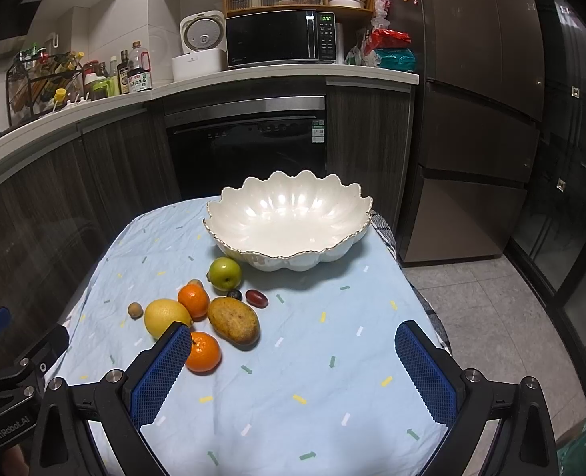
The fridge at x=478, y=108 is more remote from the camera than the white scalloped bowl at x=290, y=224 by 6.4 inches.
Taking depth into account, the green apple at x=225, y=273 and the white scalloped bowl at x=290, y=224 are 7.3 inches apart.
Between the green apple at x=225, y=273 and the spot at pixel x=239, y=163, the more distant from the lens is the spot at pixel x=239, y=163.
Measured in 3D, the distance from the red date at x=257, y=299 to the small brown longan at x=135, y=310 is 7.3 inches.
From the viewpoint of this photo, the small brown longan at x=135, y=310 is 11.5 inches away.
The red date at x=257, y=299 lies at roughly 12.4 inches from the camera.
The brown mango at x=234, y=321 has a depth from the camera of 10.4 inches.
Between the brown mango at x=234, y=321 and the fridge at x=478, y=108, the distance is 40.8 inches.
